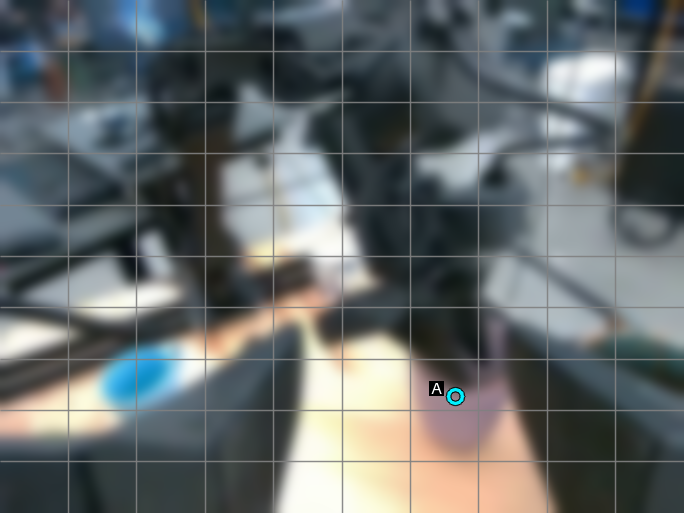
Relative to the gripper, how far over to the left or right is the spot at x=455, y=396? Right 5.6 centimeters
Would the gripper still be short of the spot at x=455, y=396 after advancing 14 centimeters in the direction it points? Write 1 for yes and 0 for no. 1
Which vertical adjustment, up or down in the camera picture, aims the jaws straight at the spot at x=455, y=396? Down
